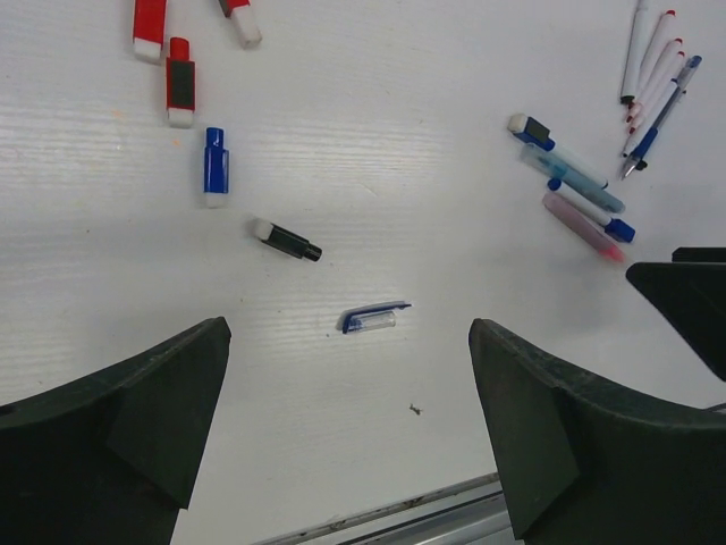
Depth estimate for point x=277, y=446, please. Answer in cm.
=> ~27.7 cm
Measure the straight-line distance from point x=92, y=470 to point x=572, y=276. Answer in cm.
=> ~36.4 cm
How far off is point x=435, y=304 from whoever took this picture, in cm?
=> ~31.1 cm
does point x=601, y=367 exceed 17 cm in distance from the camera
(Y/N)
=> Y
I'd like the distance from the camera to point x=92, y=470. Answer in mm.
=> ~78 mm
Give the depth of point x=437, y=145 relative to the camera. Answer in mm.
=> ~291 mm
